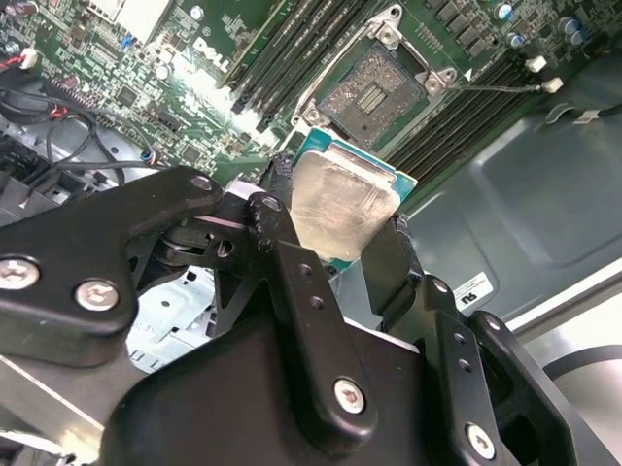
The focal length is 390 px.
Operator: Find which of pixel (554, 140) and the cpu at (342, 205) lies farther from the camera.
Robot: pixel (554, 140)
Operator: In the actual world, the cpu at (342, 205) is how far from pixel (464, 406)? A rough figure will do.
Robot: 0.09 m
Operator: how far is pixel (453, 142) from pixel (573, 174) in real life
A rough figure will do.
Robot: 0.09 m
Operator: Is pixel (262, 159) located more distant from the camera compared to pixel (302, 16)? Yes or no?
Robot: yes
